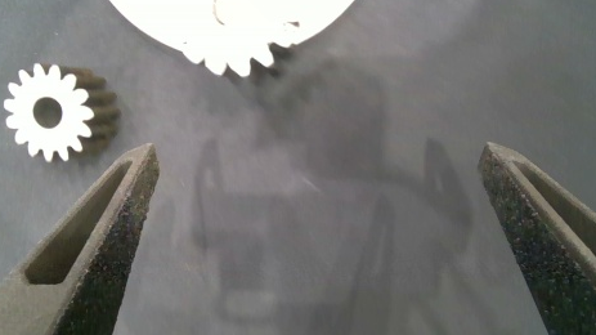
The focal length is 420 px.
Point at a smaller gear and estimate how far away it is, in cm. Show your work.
Pixel: (63, 117)
Edge pixels: (57, 152), (66, 67)
Apparent size = √((66 − 57)² + (152 − 67)²) = 85 px
Physical size ≈ 4.0 cm
Depth = focal length × physical size / apparent size = 420 × 4.0 / 85 = 19.8 cm
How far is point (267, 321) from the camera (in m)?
0.21
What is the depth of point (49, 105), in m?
0.19
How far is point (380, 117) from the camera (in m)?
0.19
